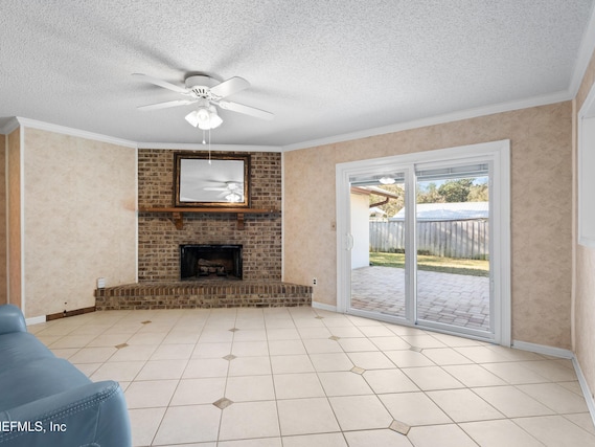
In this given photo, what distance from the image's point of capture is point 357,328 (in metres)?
3.66

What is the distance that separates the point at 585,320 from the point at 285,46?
10.3ft

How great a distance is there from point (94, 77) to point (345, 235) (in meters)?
3.39

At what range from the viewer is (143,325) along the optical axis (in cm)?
365

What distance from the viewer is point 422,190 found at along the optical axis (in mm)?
3762

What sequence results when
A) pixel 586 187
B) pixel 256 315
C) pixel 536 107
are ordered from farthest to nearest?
pixel 256 315, pixel 536 107, pixel 586 187

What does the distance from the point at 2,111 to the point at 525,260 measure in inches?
236

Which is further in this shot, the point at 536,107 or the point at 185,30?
the point at 536,107

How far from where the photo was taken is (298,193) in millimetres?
4743

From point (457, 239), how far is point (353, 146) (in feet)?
5.95

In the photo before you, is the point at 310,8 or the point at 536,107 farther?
the point at 536,107

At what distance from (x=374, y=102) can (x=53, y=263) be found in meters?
4.54

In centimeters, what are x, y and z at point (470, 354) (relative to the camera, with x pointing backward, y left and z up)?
(-297, -170, -129)

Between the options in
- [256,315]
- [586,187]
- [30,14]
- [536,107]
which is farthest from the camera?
[256,315]

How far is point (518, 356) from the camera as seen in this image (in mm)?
2932

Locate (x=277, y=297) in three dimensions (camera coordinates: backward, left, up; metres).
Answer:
(-4.54, 0.32, -1.16)

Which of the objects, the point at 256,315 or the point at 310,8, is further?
the point at 256,315

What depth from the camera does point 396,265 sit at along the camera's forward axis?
395 centimetres

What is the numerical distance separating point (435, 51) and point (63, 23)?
2.54 metres

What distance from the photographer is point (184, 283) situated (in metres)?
4.63

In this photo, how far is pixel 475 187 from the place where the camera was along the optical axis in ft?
11.3

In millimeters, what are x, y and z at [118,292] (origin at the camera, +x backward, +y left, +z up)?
(-4215, 2661, -1024)

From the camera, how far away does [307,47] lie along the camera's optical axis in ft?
6.93
